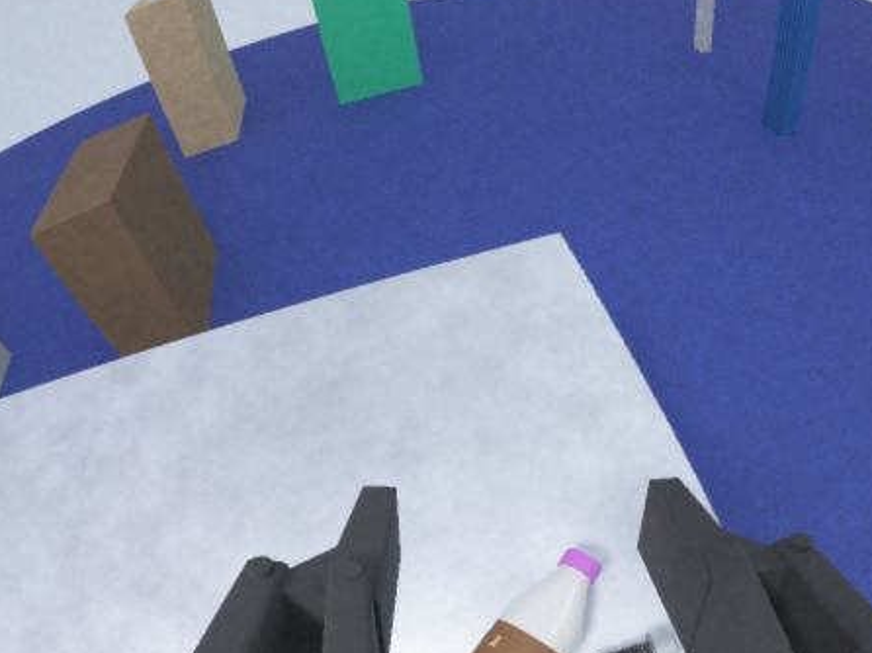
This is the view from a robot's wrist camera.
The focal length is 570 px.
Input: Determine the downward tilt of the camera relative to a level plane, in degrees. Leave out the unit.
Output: 48
